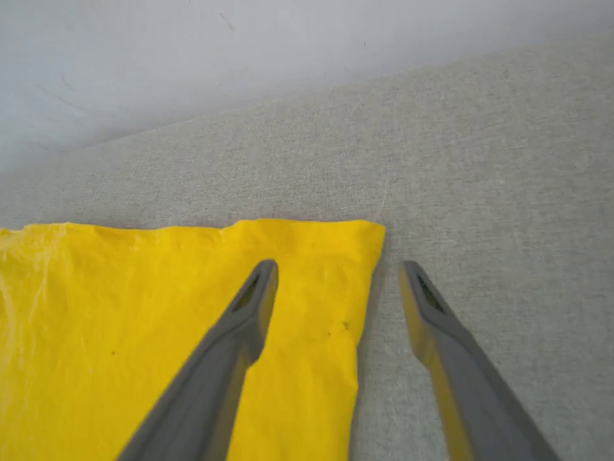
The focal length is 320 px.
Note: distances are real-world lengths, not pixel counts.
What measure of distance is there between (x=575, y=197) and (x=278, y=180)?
194mm

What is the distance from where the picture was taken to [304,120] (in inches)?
10.45

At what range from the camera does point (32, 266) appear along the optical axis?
0.939 ft

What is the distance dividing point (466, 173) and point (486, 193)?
0.02m

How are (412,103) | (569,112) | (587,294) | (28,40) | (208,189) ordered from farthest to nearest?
(28,40) → (208,189) → (412,103) → (569,112) → (587,294)

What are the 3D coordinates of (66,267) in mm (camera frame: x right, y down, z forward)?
(-183, 29, 257)

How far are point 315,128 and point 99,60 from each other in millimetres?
267

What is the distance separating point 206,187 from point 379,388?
20.1 cm

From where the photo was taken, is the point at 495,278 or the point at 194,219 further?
the point at 194,219

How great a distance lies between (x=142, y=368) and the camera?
20.1cm

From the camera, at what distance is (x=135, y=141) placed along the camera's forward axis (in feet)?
1.13

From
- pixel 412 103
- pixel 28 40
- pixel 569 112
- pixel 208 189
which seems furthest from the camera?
pixel 28 40

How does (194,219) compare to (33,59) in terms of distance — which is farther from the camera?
(33,59)

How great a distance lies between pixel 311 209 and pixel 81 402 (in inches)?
7.40

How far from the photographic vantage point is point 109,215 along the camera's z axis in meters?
0.30

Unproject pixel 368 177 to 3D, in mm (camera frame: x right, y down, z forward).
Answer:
(43, -37, 218)

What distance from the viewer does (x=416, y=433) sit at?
14.9 centimetres

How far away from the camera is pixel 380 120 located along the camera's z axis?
0.776ft

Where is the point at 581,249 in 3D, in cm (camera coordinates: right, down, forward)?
(14.6, 1.0, 15.4)

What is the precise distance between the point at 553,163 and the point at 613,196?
36 millimetres

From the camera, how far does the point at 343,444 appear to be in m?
0.16

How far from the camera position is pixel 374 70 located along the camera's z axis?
34.8 centimetres

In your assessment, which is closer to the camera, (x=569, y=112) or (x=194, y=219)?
(x=569, y=112)
